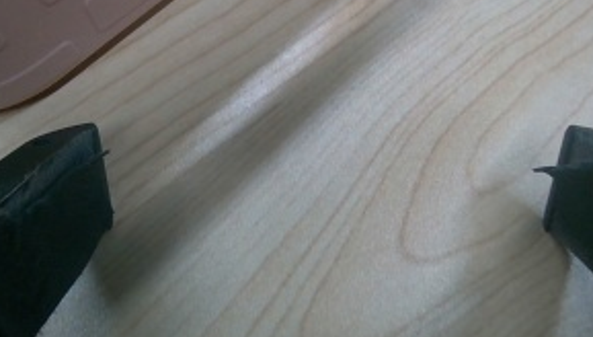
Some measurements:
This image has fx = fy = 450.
What's the depth to point (x=60, y=5)?

8.7 cm

What's the depth to point (x=239, y=7)?

11.4 cm

What's the depth to point (x=399, y=23)?

11.3 cm

What's the depth to point (x=302, y=1)?

11.5 cm

What's the depth to point (x=265, y=301)?

8.9 cm

